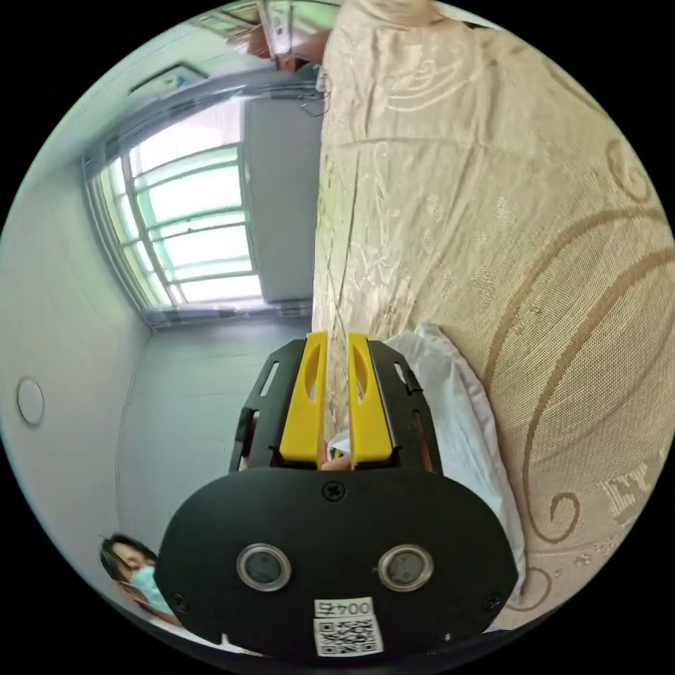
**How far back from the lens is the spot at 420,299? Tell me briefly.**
Roughly 327 millimeters.

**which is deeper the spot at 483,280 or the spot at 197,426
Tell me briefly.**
It's the spot at 197,426.

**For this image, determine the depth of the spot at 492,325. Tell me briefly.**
188 millimeters or so.

